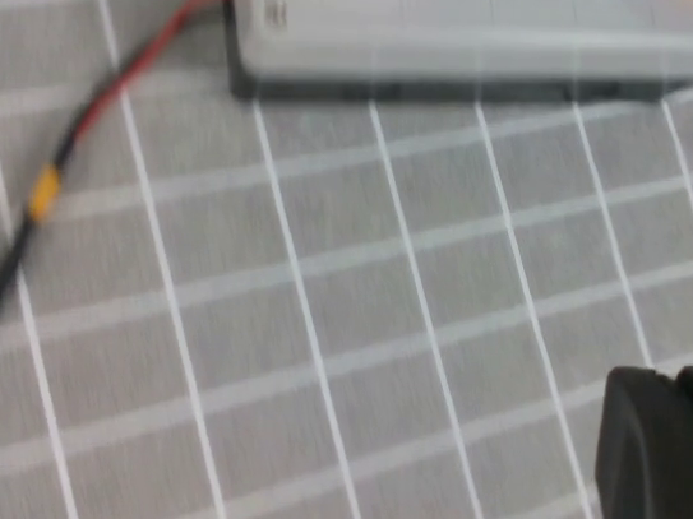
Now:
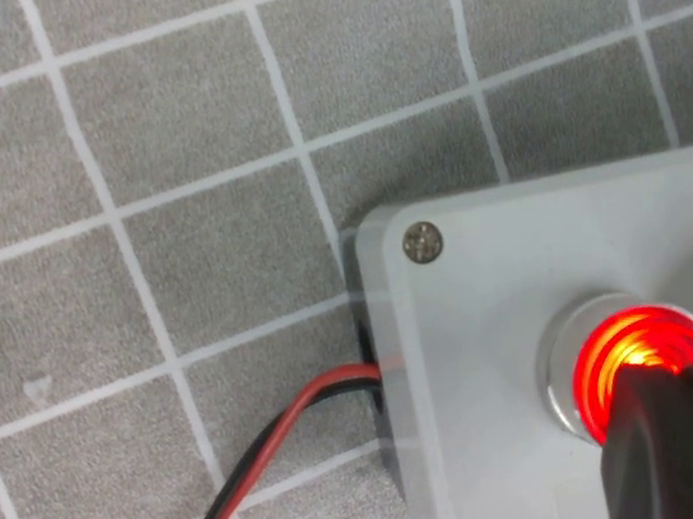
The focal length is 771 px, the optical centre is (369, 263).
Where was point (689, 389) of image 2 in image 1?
on the gripper
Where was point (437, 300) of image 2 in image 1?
out of view
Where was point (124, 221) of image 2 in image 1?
out of view
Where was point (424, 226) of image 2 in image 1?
out of view
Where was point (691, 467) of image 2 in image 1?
on the gripper
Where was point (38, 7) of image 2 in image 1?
out of view
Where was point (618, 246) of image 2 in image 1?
out of view
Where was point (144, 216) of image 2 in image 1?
out of view
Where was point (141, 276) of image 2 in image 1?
out of view
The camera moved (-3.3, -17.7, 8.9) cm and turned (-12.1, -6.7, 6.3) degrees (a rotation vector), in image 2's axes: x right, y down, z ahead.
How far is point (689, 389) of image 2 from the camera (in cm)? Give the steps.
Match in image 1: it moves with the camera, so can't triangulate
Depth by eye ≈ 10.5 cm
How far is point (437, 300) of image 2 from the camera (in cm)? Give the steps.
Match in image 1: out of view, so can't triangulate
Depth by eye ≈ 13.4 cm
